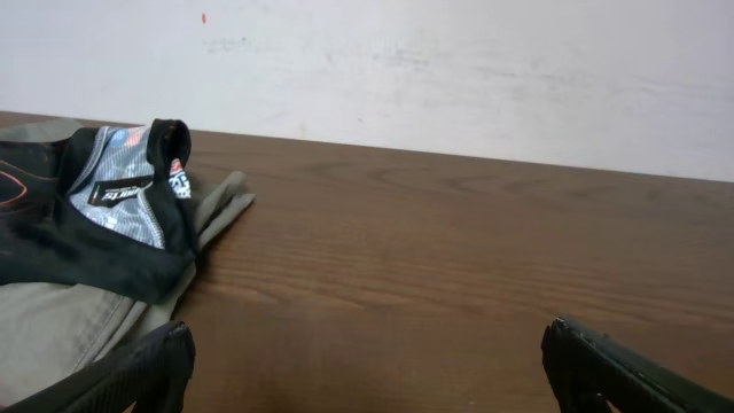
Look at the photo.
### How far must I translate sideways so my jaws align with the dark garment near column 70, row 251?
Left: 19.2 cm.

### Tell me how much farther the gripper must advance to line up with the dark garment near column 70, row 251.
About 12.8 cm.

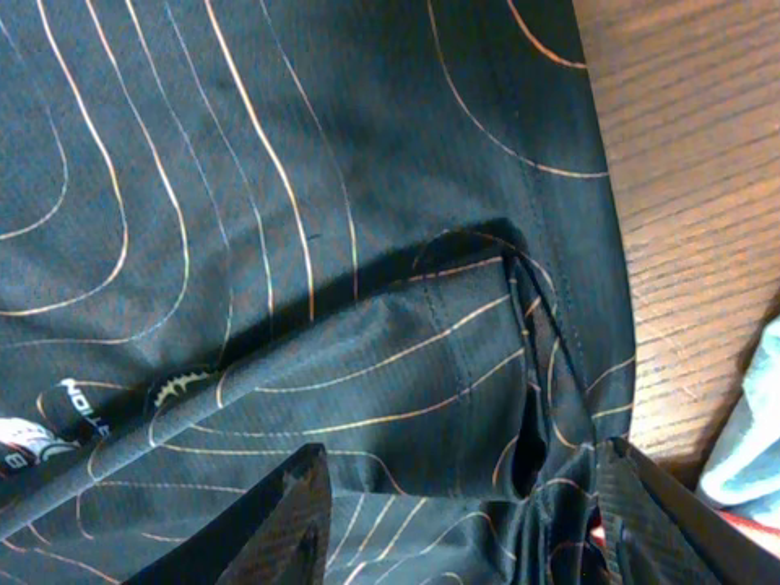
### How far must I translate sideways so my jaws align with the dark garment near column 283, row 244?
Left: 4.4 cm.

### Tell me how much farther the gripper must advance to line up with the dark garment near column 283, row 244.
About 5.2 cm.

